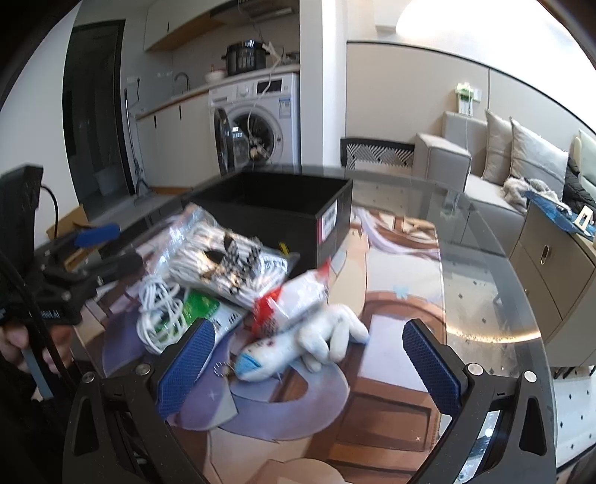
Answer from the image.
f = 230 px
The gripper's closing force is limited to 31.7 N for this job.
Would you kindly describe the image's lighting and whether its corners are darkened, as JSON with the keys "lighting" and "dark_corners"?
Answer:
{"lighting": "bright indoor", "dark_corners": true}
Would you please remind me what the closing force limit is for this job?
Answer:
31.7 N
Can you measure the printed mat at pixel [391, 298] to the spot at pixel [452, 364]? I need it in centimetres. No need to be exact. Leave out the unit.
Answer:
14
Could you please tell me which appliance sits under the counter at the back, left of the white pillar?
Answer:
It is a front-loading washing machine with its round door open.
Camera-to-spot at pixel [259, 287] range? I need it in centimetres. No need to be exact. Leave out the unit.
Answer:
18
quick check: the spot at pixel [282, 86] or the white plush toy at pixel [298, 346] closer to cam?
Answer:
white plush toy at pixel [298, 346]
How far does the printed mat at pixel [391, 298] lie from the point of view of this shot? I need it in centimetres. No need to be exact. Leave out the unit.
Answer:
21
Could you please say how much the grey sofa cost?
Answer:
The photo can't show its price.
